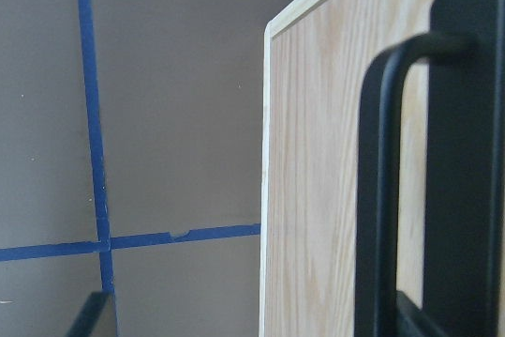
[request] In the eye-in-hand camera, how far vertically is the handle at (x=374, y=208) from the gripper's approach line, in centimetres?
[reply] 4.1 up
[request] What's the depth to the handle at (x=374, y=208), in centimetres? Leave out the unit.
[reply] 13.0
